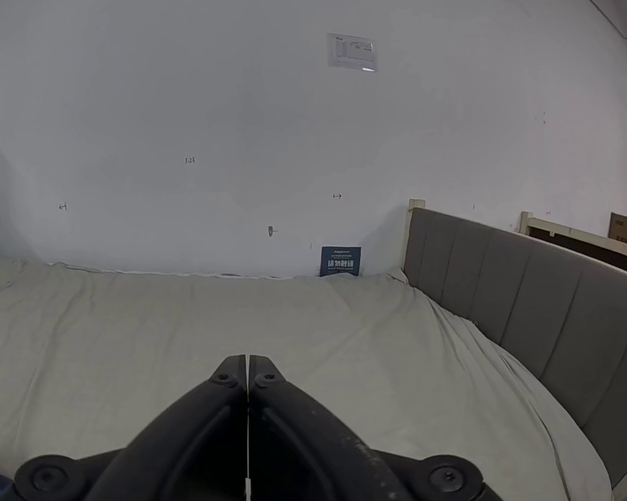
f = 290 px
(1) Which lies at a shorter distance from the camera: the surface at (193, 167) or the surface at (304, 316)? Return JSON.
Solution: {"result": "surface at (304, 316)"}
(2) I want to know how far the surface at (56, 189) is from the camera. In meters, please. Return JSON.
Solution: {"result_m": 0.933}
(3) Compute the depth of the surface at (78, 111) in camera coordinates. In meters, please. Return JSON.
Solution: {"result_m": 0.869}
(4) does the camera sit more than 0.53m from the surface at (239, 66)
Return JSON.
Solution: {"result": true}
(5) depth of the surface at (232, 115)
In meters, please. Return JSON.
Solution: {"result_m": 1.035}
